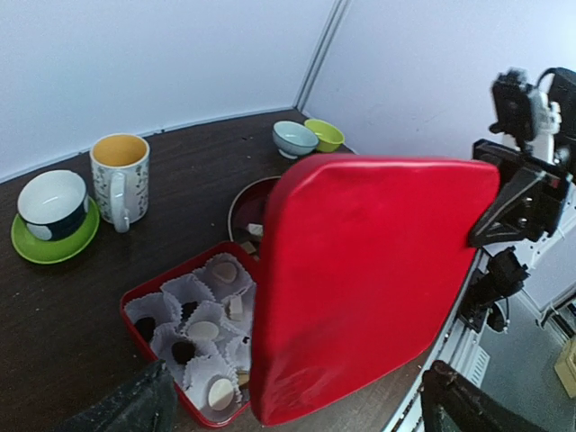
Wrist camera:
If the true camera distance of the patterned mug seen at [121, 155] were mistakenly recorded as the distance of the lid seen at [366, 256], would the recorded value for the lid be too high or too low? too high
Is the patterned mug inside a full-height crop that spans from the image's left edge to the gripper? yes
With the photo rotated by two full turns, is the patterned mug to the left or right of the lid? left
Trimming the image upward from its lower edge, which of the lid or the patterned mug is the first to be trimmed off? the lid
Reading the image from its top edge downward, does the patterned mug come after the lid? no
